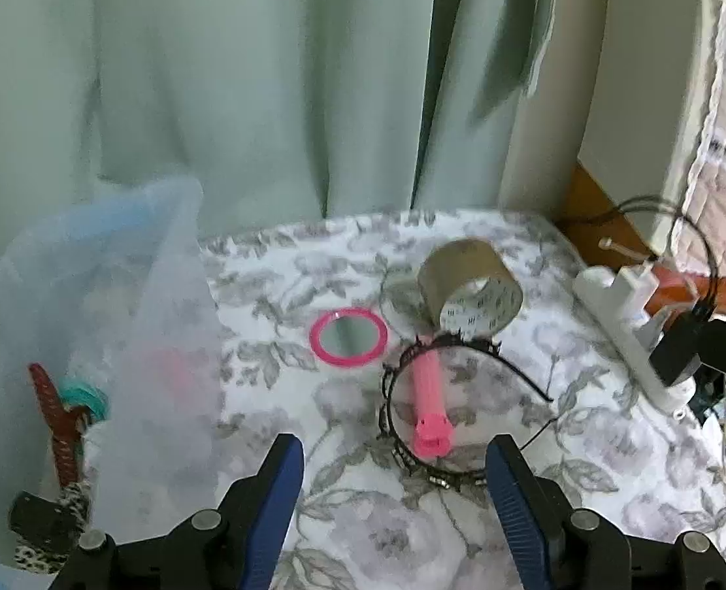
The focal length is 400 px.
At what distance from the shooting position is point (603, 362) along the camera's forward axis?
35.0cm

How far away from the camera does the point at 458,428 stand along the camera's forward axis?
1.016 ft

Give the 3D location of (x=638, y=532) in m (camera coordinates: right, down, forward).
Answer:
(0.218, 0.184, 0.223)

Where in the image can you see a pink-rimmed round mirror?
(349, 337)

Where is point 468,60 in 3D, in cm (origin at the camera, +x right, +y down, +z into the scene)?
(10.7, -25.5, 37.0)

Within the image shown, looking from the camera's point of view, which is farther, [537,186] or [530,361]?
[537,186]

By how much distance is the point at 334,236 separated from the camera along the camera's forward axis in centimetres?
51.3

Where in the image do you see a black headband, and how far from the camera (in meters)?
[389,418], 0.312 meters

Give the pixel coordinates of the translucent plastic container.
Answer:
[157,309]

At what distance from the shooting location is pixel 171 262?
23.6 cm

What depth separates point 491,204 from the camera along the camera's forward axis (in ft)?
1.78

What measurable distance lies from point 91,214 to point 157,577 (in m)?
0.36

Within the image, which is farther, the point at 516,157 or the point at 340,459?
the point at 516,157

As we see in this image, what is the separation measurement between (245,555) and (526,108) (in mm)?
517

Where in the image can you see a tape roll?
(469, 289)

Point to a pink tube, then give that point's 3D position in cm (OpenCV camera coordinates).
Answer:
[430,406], at (5.2, 8.6, 30.1)

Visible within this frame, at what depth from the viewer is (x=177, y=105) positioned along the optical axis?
35.7 cm

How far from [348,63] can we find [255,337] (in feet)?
0.95

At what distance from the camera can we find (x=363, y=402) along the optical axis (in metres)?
0.33

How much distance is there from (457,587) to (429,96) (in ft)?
1.56

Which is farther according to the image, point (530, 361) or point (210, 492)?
point (530, 361)

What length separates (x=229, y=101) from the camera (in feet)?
1.23
